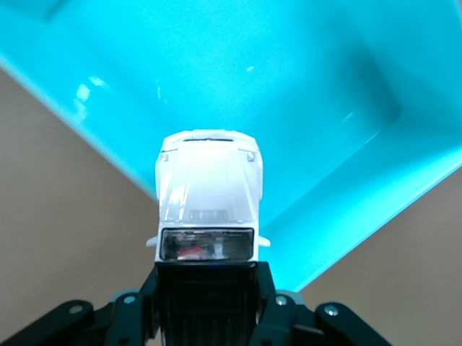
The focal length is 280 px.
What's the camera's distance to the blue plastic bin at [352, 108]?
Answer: 308 millimeters.
